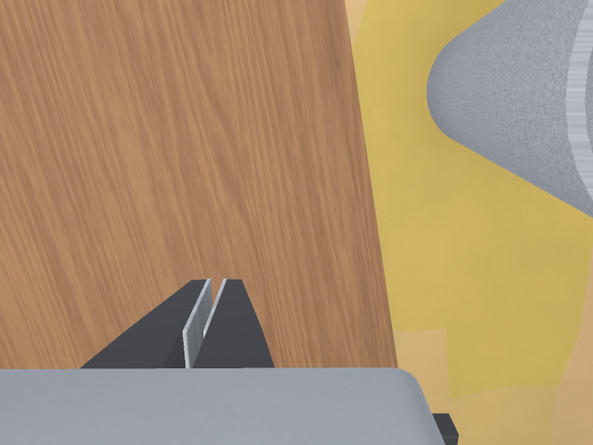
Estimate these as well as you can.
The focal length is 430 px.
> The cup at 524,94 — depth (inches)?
around 3.3 in
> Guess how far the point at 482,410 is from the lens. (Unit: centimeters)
around 21.3 cm
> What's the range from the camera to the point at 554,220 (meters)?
around 0.186 m
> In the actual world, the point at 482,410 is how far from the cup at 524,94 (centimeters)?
around 18.2 cm
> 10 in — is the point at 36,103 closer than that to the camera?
yep
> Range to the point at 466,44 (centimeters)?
around 12.7 cm
